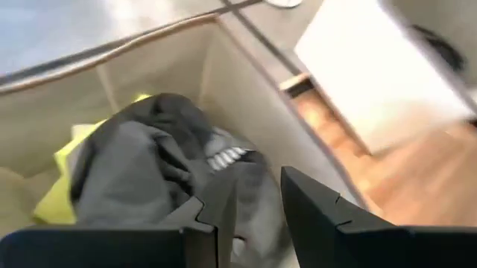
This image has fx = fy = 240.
Input: Fingertips: closer than 7 cm to the dark garment near x=177, y=153?
1) Yes
2) No
Output: 2
Input: For the hand to aim right at the grey garment near x=138, y=183, up or down according to its camera?
1) up
2) down
Output: 2
Input: How big is the gap between the gripper tips and the yellow garment near x=54, y=211?
1) 28 cm
2) 19 cm
Output: 1
Input: Going 20 cm along the direction the fingers point: short of the grey garment near x=138, y=183 still?
1) Yes
2) No
Output: 2
Input: Does the grey garment near x=138, y=183 lie left or right of the jaws?
1) left
2) right
Output: 1
